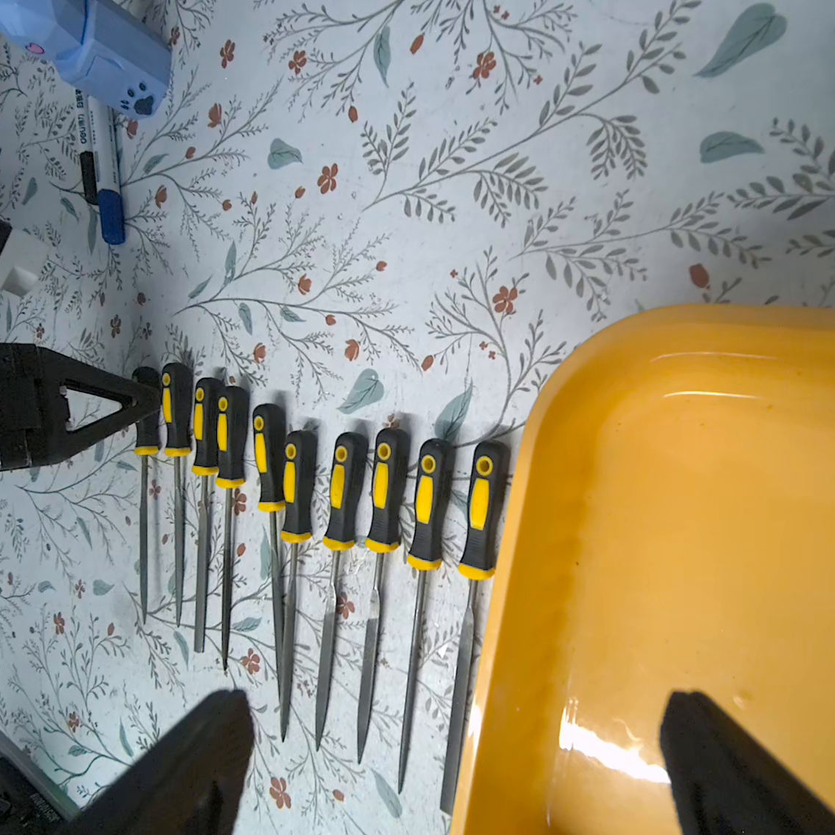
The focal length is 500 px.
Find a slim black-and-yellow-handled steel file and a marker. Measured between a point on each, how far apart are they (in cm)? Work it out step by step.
Slim black-and-yellow-handled steel file: at (490, 453), depth ≈ 23.2 cm
Marker: at (101, 121), depth ≈ 41.0 cm
Difference in the image plane ≈ 39.9 cm
Depth difference = 41.0 - 23.2 = 17.8 cm
Distance = √(difference in the image plane² + depth difference²) = √(39.9² + 17.8²) = 43.7 cm
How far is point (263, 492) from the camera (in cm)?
30.5
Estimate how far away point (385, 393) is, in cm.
27.8
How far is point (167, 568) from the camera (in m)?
0.367
